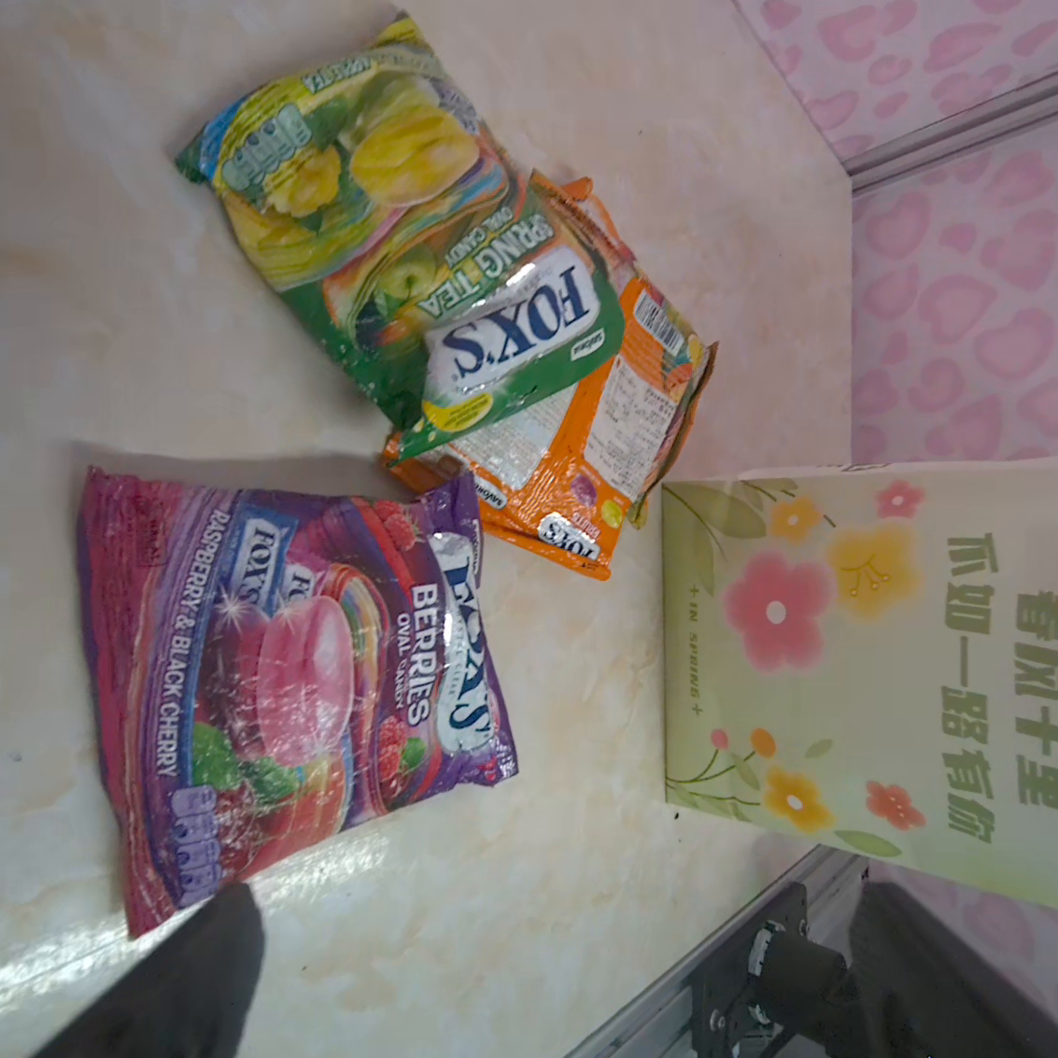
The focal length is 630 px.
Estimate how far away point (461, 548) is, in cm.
26.7
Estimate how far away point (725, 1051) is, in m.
0.473
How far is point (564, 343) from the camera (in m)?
0.275
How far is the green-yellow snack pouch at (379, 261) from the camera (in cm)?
25.6
